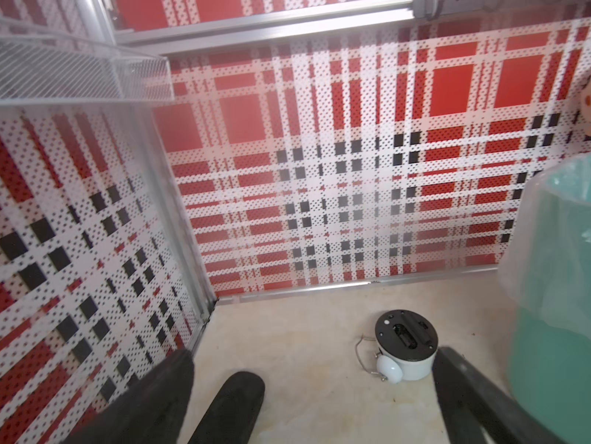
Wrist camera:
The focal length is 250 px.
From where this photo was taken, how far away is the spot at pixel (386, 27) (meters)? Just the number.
0.37
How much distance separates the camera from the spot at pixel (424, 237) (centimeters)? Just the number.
54
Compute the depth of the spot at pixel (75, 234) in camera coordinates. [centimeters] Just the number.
32
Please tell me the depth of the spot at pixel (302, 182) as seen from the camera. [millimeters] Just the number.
488
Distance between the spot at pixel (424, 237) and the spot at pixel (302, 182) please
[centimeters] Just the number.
30
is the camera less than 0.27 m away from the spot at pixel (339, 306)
no
